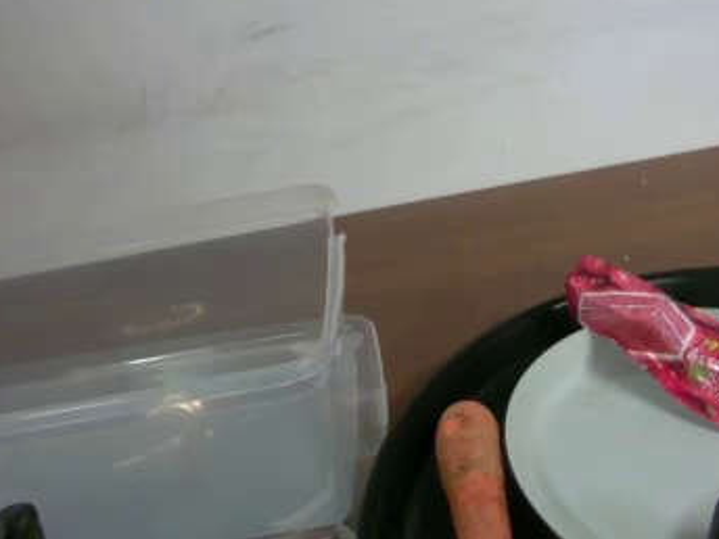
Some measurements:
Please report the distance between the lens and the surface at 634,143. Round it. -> 62 centimetres.
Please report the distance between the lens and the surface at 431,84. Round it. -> 58 centimetres.
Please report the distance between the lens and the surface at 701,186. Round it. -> 55 centimetres.
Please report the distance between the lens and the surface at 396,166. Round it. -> 61 centimetres.
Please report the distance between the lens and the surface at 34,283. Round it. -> 44 centimetres.
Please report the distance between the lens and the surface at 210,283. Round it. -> 45 centimetres.
